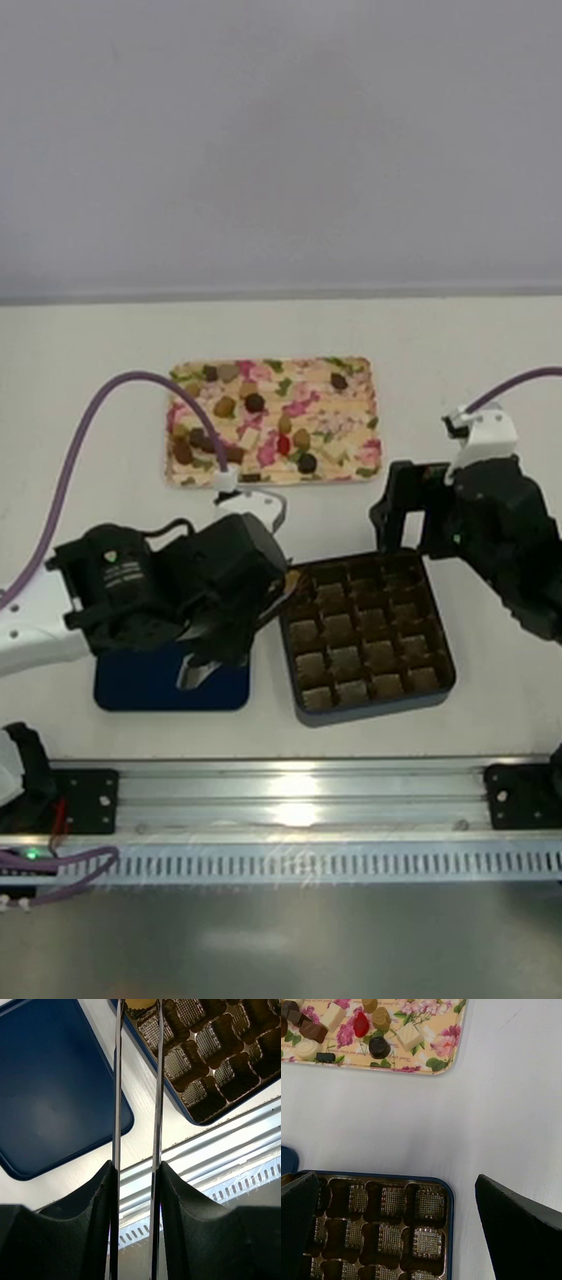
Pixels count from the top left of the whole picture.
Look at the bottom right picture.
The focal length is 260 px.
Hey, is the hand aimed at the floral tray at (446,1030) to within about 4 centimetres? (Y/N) N
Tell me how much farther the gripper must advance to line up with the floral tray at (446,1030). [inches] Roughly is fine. That'd be 10 inches.
